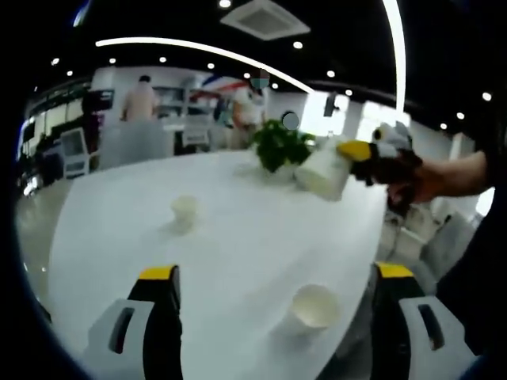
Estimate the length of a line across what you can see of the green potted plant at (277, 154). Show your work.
Real size ≈ 22.5 cm
Endpoints: (269, 172), (288, 130)
Size in the image = √((288 − 269)² + (172 − 130)²) = 46 px
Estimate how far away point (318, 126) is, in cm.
498.1
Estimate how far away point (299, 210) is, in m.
0.64
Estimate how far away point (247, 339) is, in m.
0.20
